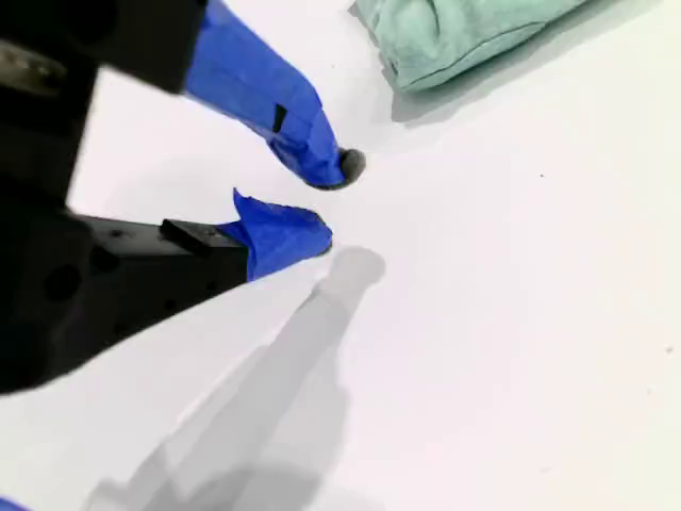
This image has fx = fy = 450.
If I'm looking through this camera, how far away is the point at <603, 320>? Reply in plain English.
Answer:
Depth: 4 inches.
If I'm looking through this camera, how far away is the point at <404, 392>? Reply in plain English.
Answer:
Depth: 5 inches.
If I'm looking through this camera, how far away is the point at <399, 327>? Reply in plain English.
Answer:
Depth: 5 inches.
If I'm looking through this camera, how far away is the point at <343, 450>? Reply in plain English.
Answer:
Depth: 5 inches.
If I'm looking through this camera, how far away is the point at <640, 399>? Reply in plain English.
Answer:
Depth: 4 inches.
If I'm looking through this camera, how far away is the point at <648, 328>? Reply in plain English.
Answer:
Depth: 4 inches.
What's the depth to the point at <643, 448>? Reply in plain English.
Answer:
It's about 4 inches away.
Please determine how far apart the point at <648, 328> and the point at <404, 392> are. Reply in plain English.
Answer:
Approximately 2 inches.
